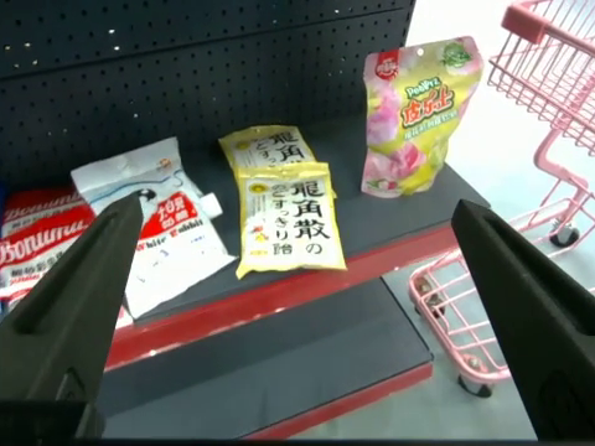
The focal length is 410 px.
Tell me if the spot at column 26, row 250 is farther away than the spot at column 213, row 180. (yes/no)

no

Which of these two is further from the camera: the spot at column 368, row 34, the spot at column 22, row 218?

the spot at column 368, row 34

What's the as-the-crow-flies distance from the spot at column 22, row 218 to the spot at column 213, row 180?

26.1 cm

